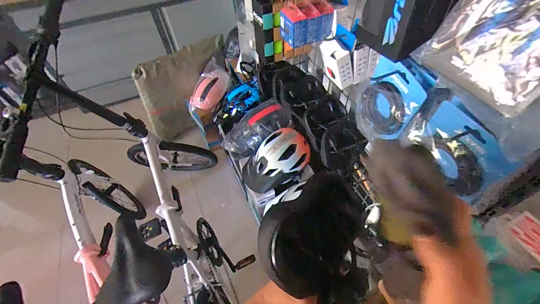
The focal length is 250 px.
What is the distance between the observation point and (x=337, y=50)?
56.4 cm

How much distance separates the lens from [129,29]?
1.54m

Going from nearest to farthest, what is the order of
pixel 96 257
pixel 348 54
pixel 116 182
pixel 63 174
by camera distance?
1. pixel 348 54
2. pixel 96 257
3. pixel 63 174
4. pixel 116 182

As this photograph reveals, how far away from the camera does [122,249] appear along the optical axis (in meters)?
0.61

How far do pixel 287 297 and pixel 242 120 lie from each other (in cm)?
102.6

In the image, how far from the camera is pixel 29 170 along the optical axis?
849 mm

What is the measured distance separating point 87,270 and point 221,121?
82.9 cm

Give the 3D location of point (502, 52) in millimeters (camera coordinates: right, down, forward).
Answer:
(218, -93, 238)

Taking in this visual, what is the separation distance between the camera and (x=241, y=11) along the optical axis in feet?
4.75

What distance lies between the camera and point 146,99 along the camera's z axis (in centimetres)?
140.5

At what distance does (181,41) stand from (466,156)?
6.179ft

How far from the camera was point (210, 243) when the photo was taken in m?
1.11

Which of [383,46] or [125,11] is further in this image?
[125,11]

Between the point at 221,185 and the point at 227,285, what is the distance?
680 mm

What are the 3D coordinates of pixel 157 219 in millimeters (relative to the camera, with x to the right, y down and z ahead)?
(-469, 282, 1062)

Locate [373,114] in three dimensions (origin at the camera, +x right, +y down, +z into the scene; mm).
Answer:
(230, -83, 567)

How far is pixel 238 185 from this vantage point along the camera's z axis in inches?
68.24

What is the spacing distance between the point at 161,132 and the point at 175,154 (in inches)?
11.18

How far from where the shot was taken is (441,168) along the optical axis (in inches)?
16.88

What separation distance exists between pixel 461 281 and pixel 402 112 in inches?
13.61

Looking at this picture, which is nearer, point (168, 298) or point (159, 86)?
point (168, 298)

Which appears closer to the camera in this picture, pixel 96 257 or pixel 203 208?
pixel 96 257

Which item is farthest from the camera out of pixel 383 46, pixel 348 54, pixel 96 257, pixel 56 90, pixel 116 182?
pixel 116 182
